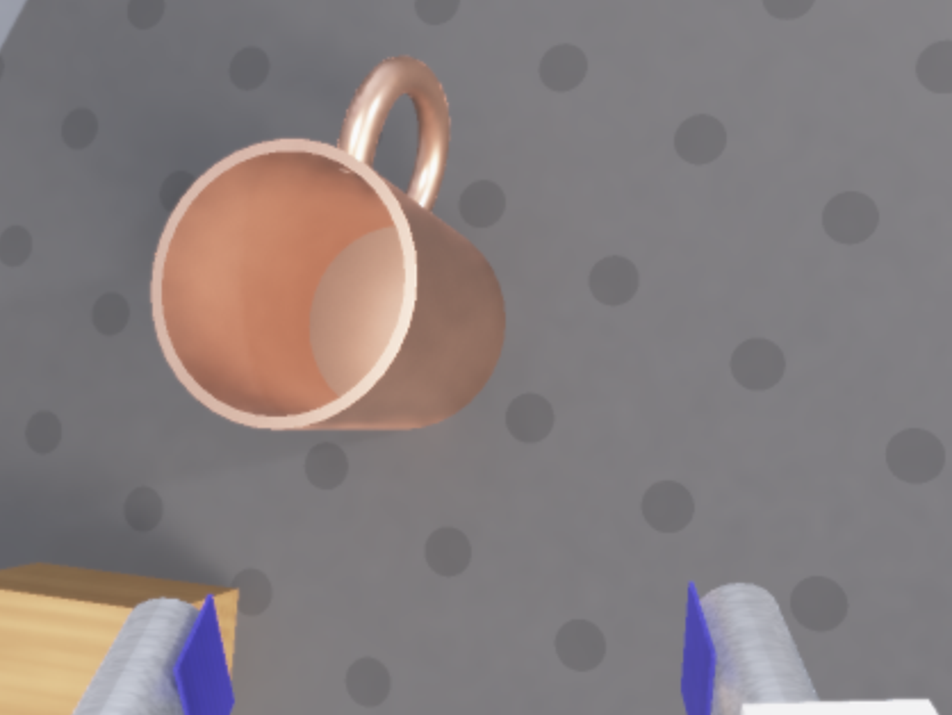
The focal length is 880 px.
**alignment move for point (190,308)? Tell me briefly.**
The offset is 7.7 centimeters to the left and 1.3 centimeters up.

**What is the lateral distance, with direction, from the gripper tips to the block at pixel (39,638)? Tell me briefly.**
About 14.1 centimeters to the left, I think.

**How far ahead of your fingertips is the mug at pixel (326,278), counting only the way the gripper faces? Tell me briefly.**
18.5 centimeters forward.

